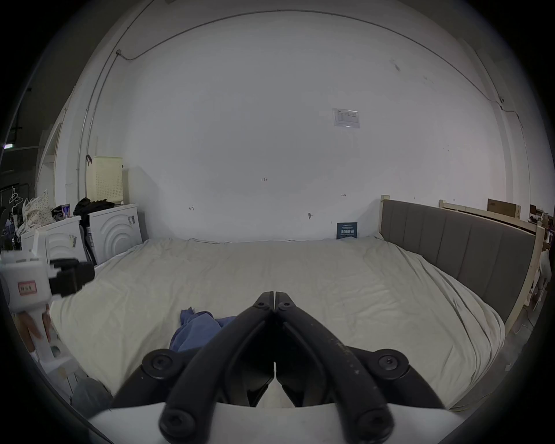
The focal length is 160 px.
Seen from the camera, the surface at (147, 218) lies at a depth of 132.4 centimetres.
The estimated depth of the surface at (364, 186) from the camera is 117.4 centimetres.
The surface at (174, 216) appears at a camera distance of 129.9 centimetres.
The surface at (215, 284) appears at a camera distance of 61.7 centimetres.
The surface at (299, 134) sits 112.8 centimetres from the camera.
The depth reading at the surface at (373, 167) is 114.0 centimetres.
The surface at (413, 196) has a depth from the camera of 114.8 centimetres.
